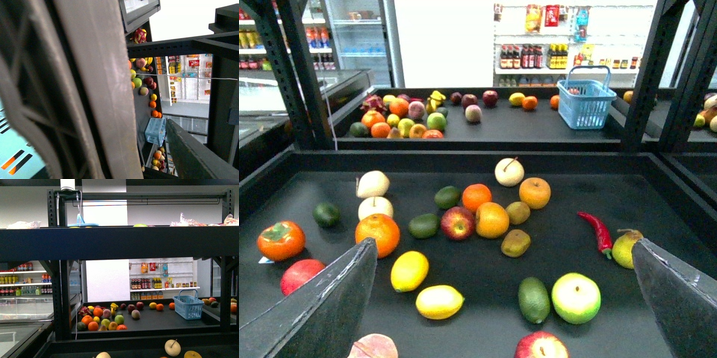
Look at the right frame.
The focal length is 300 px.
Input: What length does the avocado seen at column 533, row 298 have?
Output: roughly 8.3 centimetres
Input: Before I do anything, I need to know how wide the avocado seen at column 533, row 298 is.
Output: roughly 5.7 centimetres
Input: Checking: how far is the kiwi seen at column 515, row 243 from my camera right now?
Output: roughly 65.9 centimetres
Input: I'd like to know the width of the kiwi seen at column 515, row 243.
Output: roughly 5.6 centimetres
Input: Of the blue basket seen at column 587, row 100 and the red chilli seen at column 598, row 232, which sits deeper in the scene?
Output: the blue basket
